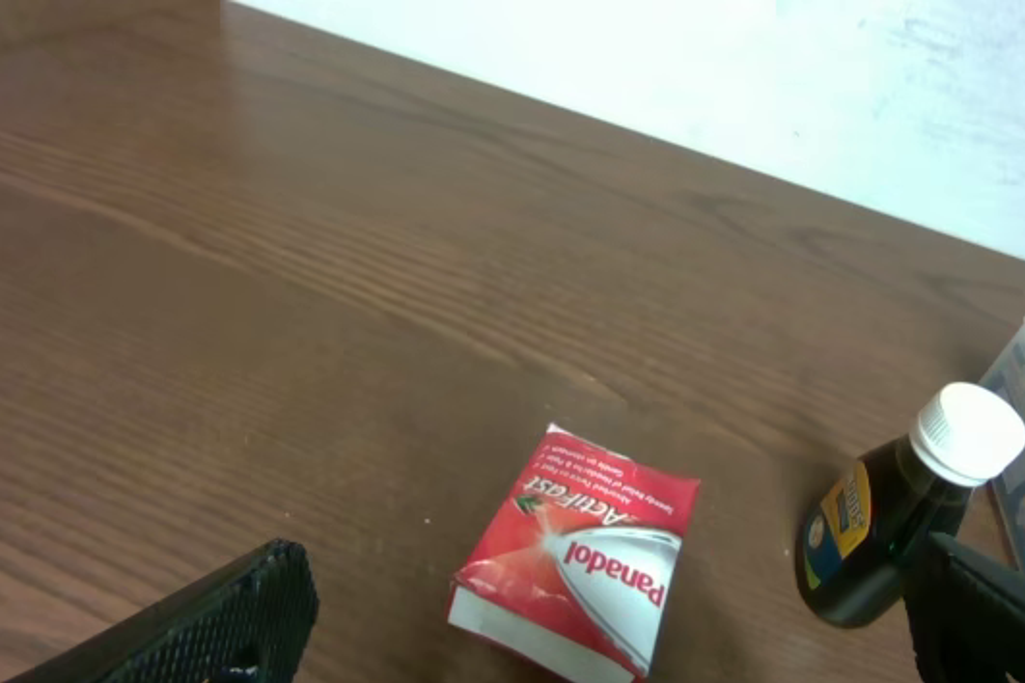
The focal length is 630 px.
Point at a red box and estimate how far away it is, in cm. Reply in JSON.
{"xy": [562, 579], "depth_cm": 21.7}
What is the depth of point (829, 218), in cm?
55.3
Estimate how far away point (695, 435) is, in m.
0.327
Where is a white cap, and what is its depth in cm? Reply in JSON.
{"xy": [969, 435], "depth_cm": 20.3}
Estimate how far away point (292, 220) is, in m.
0.388
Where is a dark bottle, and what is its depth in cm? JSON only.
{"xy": [896, 500], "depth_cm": 22.3}
